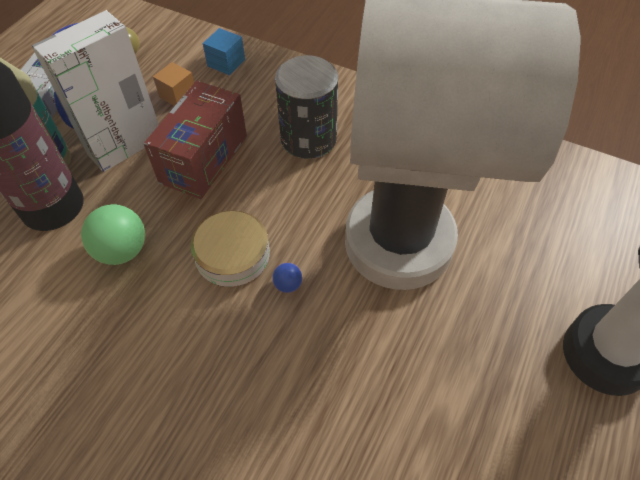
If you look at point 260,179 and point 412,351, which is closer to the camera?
point 412,351

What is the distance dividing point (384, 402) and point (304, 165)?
31.8 cm

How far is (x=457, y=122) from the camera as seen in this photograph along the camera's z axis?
27.5cm

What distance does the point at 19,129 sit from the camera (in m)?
0.557

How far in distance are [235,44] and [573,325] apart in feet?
1.874

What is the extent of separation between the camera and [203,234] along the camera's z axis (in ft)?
2.048

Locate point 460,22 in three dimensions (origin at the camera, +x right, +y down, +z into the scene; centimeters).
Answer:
(6.8, -10.5, 27.2)

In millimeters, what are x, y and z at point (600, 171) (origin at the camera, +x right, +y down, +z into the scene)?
(356, -87, 716)

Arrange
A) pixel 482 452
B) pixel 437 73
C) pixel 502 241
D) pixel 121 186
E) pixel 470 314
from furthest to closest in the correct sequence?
pixel 121 186 > pixel 502 241 > pixel 470 314 > pixel 482 452 > pixel 437 73

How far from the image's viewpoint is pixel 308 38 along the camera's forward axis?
183.6 cm

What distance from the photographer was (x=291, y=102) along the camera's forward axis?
651 mm

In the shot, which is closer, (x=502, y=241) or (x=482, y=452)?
(x=482, y=452)

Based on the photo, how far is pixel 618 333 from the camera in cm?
51.0

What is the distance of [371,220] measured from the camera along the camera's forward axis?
60.7cm

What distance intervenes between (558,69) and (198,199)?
1.658 ft

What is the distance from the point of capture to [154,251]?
25.74 inches

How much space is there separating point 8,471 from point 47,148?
322mm

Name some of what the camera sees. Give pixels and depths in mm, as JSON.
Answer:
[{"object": "block", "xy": [173, 83], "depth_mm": 757}]
